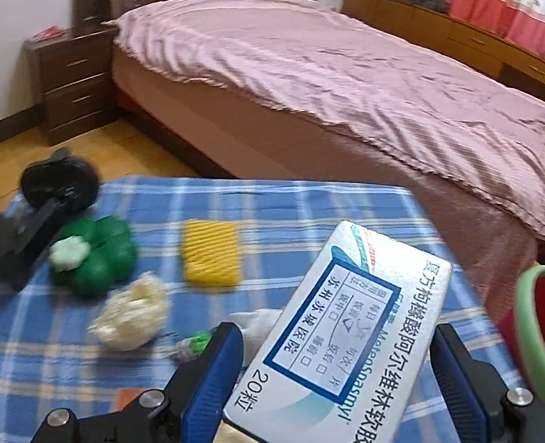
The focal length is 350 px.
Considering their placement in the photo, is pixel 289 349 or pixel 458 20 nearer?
pixel 289 349

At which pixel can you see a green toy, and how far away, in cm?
[97, 255], 29.6 cm

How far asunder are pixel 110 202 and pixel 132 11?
1641 mm

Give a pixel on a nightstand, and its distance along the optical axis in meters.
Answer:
(71,84), 1.400 meters

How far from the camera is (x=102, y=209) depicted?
382mm

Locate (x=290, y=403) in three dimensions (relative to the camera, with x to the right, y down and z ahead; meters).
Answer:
(0.003, 0.051, 0.090)

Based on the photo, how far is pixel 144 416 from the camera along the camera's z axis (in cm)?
7.0

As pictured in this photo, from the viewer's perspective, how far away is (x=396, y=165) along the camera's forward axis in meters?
0.79

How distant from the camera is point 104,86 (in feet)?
5.07

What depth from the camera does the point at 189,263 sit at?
0.32 metres

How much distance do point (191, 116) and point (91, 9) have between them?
112.4cm

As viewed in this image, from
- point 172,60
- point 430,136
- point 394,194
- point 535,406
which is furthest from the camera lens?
point 172,60

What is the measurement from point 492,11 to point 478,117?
7.511 feet

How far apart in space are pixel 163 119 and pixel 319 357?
142.6 centimetres

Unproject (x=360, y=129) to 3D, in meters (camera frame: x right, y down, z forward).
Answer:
(0.216, -0.235, 0.846)

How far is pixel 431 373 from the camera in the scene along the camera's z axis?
0.861 feet

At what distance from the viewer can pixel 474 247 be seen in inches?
28.13

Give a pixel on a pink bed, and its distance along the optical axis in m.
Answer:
(344, 90), 0.951 m

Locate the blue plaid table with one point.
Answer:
(31,374)

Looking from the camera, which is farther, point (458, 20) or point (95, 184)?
point (458, 20)

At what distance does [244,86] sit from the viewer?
1.02 metres

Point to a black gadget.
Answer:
[37, 215]
